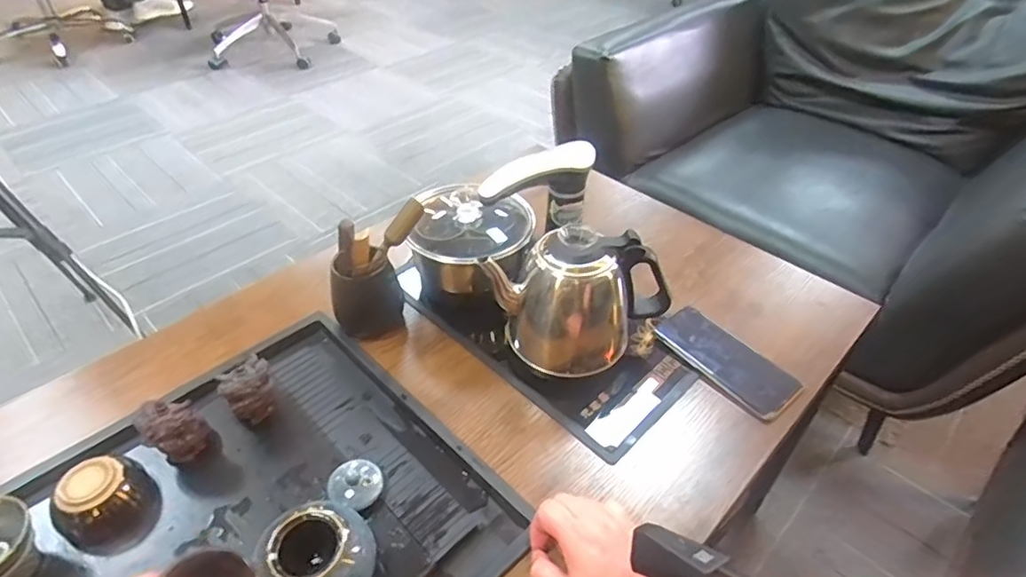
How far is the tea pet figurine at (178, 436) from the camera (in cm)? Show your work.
Opposite edges: (146, 401), (199, 455)
Physical size parallel to the image plane ≈ 7.2 cm
Size in pixels = √((199 - 146)² + (455 - 401)²) = 76 px
Focal length ≈ 580 px
Depth = focal length × physical size / size in pixels = 580 × 7.2 / 76 = 54.9 cm
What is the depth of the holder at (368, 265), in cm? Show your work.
Opposite edges: (410, 198), (386, 335)
Physical size parallel to the image plane ≈ 15.8 cm
Size in pixels = √((410 - 386)² + (335 - 198)²) = 139 px
Depth = focal length × physical size / size in pixels = 580 × 15.8 / 139 = 65.9 cm
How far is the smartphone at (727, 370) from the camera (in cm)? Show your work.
Opposite edges: (658, 319), (786, 408)
Physical size parallel to the image plane ≈ 17.6 cm
Size in pixels = √((786 - 658)² + (408 - 319)²) = 156 px
Depth = focal length × physical size / size in pixels = 580 × 17.6 / 156 = 65.4 cm
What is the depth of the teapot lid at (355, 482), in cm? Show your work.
Opposite edges: (330, 474), (380, 496)
Physical size parallel to the image plane ≈ 5.1 cm
Size in pixels = √((380 - 330)² + (496 - 474)²) = 55 px
Depth = focal length × physical size / size in pixels = 580 × 5.1 / 55 = 53.8 cm
